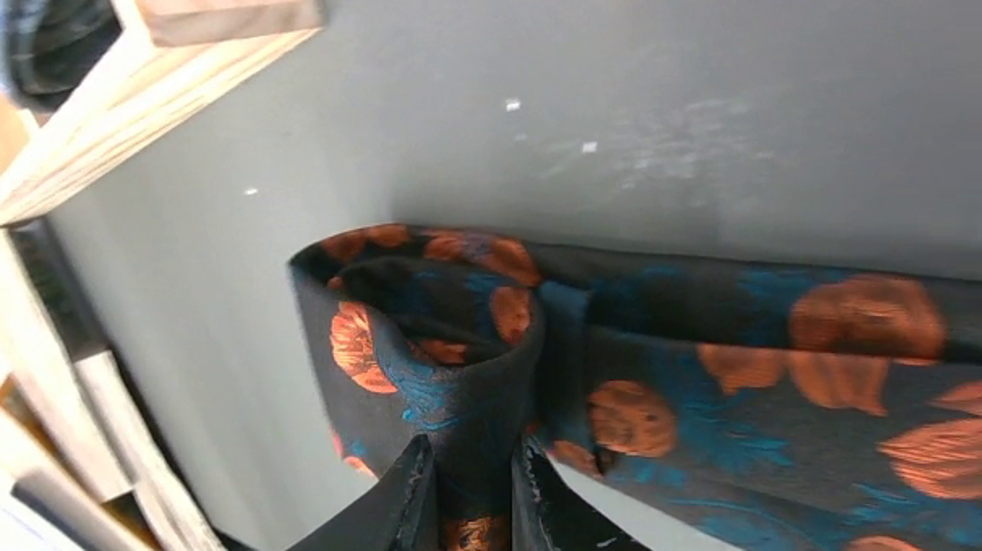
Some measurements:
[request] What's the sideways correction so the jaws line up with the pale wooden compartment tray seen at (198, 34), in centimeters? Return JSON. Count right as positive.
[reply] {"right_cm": -6.4}
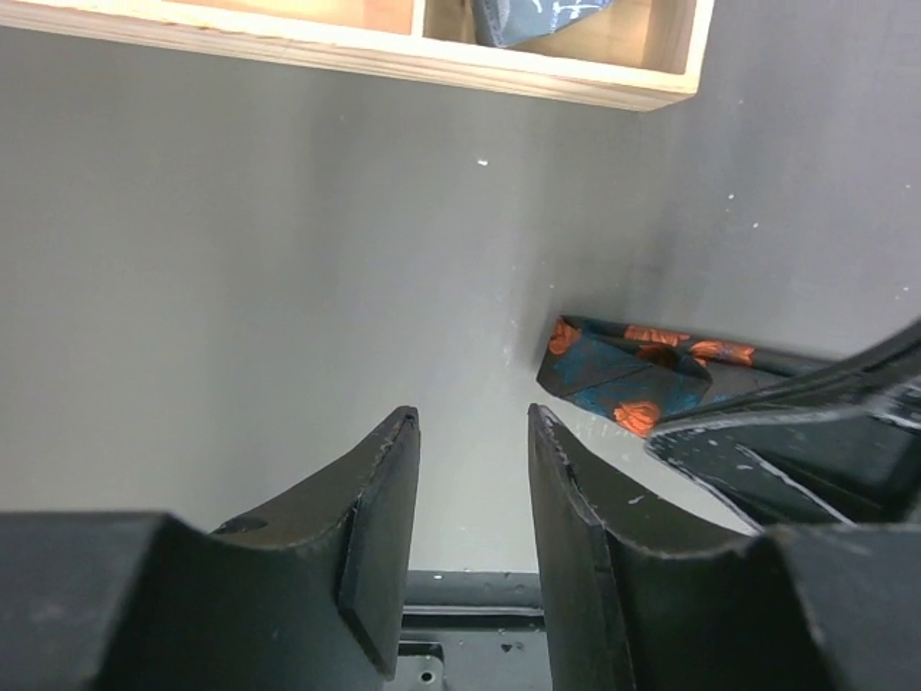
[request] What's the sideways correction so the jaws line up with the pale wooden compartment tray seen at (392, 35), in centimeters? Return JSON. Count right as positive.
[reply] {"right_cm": -3.0}
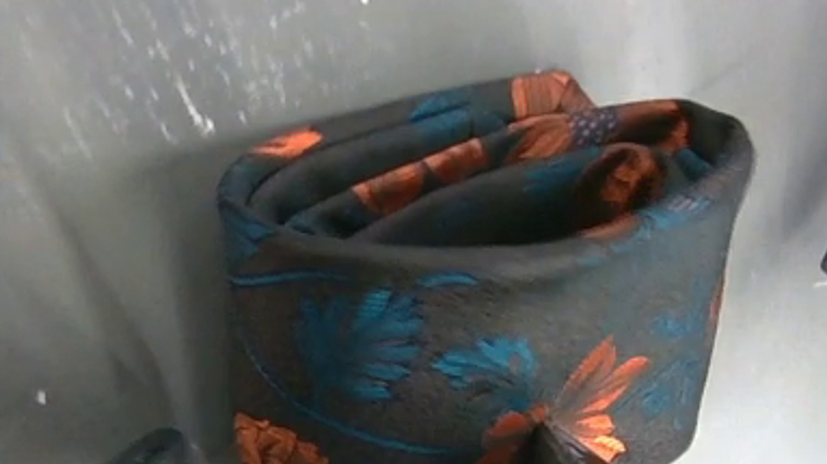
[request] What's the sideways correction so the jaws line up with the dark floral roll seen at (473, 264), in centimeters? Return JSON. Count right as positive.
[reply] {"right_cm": 1.6}
